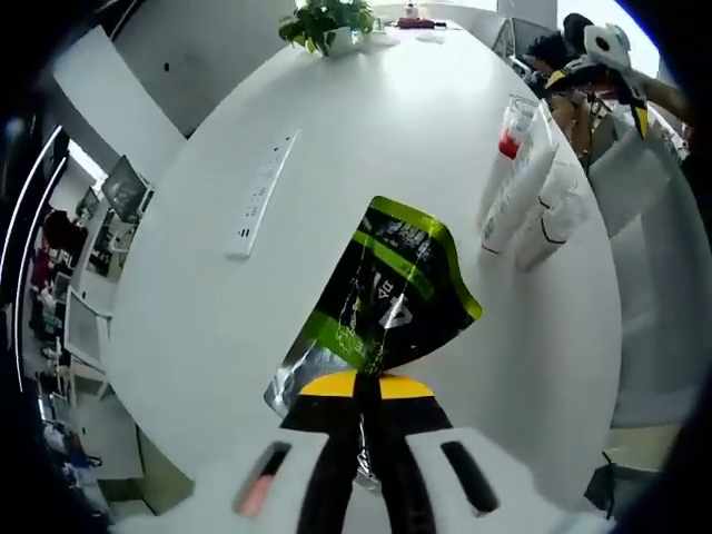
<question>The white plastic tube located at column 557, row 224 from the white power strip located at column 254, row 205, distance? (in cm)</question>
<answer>42.3 cm</answer>
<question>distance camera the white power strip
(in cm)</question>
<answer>37.0 cm</answer>
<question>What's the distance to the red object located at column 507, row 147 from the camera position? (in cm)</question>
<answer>16.6 cm</answer>
